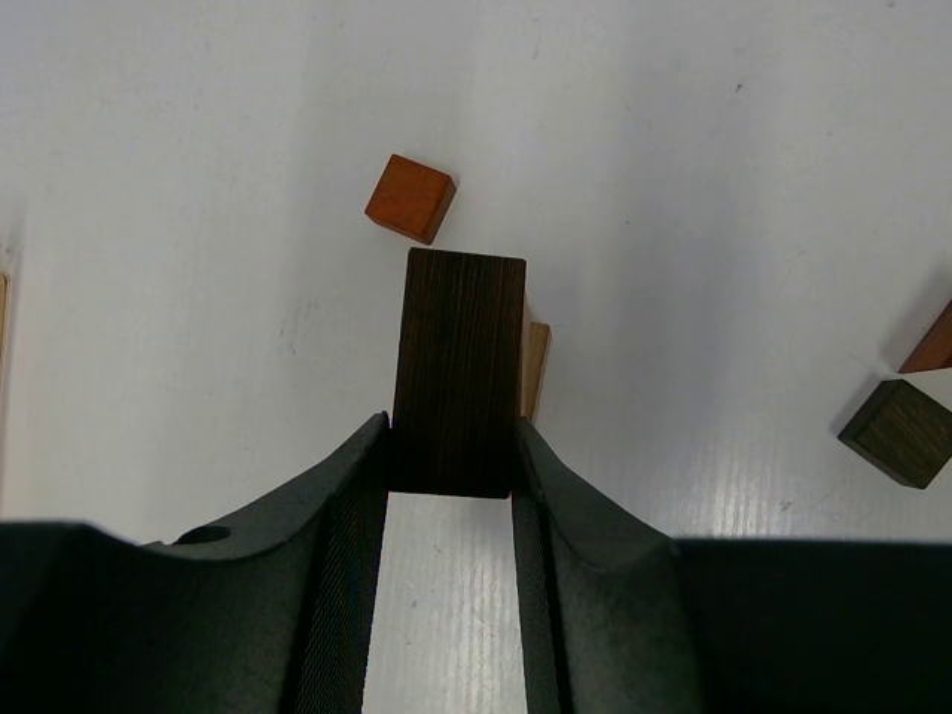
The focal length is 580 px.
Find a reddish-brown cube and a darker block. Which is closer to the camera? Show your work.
Reddish-brown cube: at (411, 197), depth ≈ 25.1 cm
Darker block: at (900, 430), depth ≈ 21.3 cm
Compare the depths: 21.3 < 25.1
Closer: darker block
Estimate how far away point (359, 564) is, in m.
0.107
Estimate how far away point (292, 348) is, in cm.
26.9
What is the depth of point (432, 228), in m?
0.255
